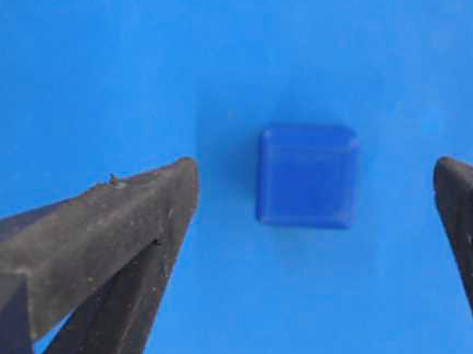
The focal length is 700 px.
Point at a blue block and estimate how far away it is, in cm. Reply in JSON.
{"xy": [307, 176], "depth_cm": 28.2}
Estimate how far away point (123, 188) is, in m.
0.135
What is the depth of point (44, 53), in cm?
31.4
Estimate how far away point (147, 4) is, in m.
0.312
